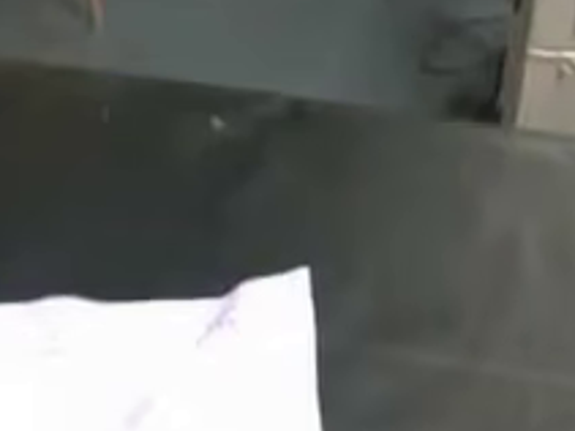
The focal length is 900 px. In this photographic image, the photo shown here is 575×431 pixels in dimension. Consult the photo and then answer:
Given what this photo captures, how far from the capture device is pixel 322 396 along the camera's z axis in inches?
10.43

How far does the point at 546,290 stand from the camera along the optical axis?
0.297 meters

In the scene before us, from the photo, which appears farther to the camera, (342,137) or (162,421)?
(342,137)

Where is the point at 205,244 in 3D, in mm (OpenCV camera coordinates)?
(-29, 11, 319)

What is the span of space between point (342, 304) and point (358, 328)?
1.2 cm

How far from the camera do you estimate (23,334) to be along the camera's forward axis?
28.5 centimetres

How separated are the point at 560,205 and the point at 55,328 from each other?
18.4cm

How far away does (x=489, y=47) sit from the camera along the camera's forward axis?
1997 millimetres

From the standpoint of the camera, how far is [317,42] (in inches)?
80.62

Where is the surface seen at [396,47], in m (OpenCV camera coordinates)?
(0.240, -0.364, 2.014)

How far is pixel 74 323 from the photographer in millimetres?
288

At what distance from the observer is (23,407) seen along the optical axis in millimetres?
263

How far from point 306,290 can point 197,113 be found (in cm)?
11.9

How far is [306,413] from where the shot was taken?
0.850 ft

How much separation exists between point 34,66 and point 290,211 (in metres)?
0.158

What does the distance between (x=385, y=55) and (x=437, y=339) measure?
1.763 meters

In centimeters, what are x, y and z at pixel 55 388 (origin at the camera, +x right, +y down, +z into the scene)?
(-7.0, 5.3, 26.8)

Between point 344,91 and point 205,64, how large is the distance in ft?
1.051

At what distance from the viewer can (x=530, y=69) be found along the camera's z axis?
3.551ft
